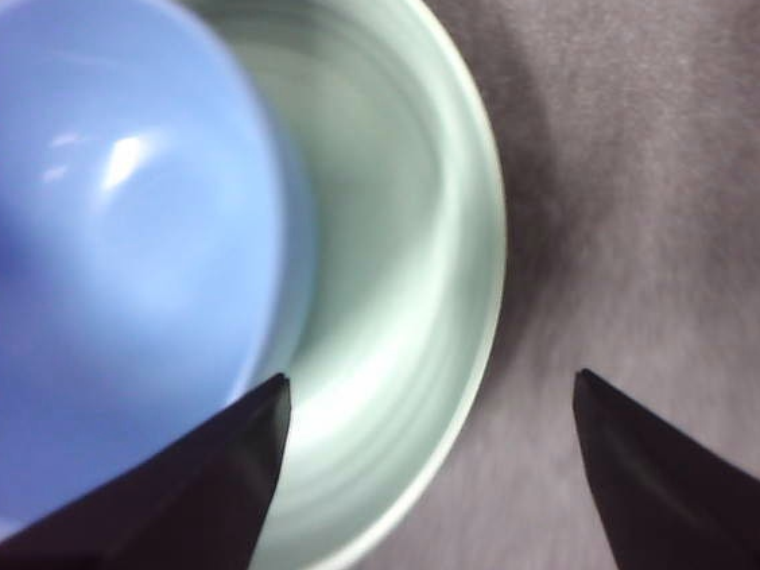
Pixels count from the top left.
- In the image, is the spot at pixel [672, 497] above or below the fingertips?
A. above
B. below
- B.
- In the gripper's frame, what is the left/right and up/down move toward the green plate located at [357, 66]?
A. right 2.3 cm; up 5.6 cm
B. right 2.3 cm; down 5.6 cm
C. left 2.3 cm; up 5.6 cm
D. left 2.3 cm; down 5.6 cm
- C.
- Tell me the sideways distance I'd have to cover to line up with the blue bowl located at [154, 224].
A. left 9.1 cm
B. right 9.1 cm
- A.
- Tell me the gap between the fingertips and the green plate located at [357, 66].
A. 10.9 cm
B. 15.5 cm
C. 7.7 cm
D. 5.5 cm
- A.
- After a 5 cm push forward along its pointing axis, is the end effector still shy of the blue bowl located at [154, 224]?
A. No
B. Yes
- B.
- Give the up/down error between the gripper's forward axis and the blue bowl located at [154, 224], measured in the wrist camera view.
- up 0.7 cm
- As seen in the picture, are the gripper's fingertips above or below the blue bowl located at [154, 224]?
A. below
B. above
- A.
